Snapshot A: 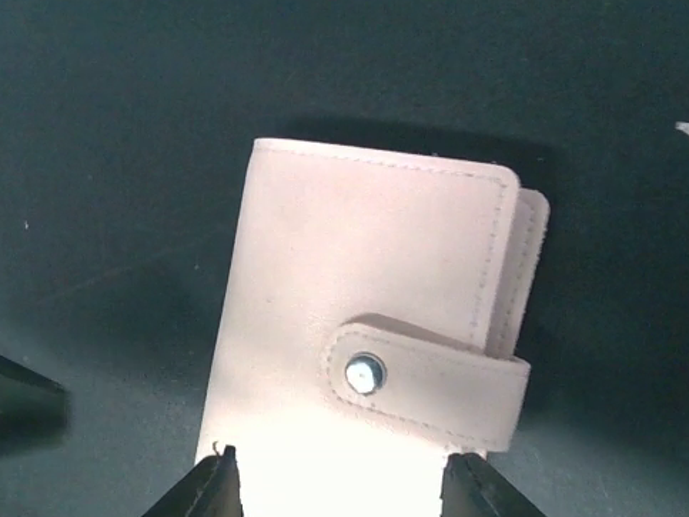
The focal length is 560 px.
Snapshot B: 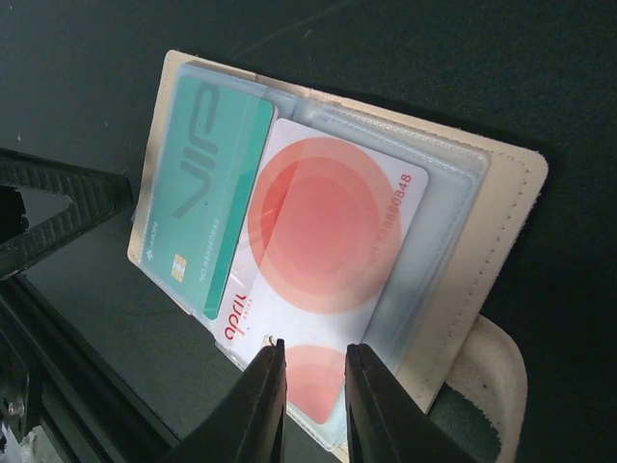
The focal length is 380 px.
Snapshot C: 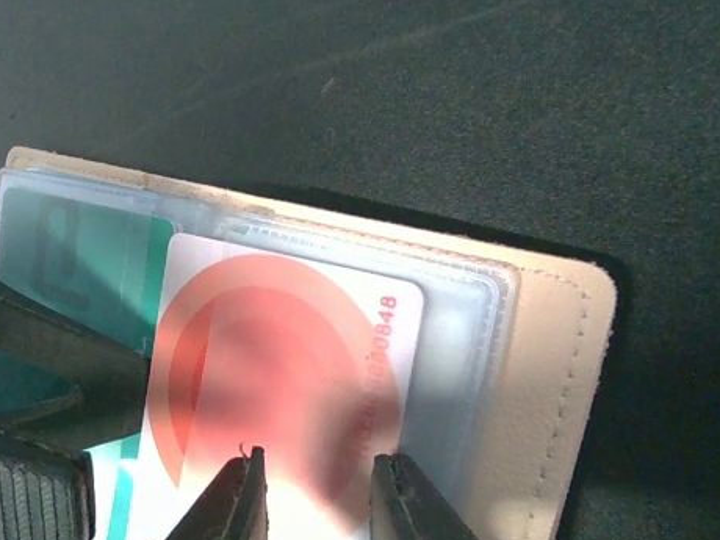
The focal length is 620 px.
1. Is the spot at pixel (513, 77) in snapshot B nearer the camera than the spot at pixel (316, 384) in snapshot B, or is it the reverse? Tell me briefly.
The spot at pixel (513, 77) in snapshot B is closest.
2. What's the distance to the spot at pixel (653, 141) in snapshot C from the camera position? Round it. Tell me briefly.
The spot at pixel (653, 141) in snapshot C sits about 9 centimeters away.
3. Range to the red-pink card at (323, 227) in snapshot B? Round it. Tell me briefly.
Approximately 12 centimeters.
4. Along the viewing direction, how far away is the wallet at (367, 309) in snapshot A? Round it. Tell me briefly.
Its depth is about 14 centimeters.
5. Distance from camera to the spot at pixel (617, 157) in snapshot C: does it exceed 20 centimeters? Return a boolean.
False
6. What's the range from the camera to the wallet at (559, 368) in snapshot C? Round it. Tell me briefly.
About 9 centimeters.
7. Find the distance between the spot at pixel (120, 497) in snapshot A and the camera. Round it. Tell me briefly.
The camera is 19 centimeters from the spot at pixel (120, 497) in snapshot A.
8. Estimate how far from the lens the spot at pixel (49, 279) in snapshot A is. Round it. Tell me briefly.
Looks like 20 centimeters.
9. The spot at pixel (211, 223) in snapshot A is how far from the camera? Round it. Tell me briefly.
Around 17 centimeters.
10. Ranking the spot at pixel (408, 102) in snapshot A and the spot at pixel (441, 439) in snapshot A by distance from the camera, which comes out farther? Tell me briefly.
The spot at pixel (408, 102) in snapshot A, by depth.
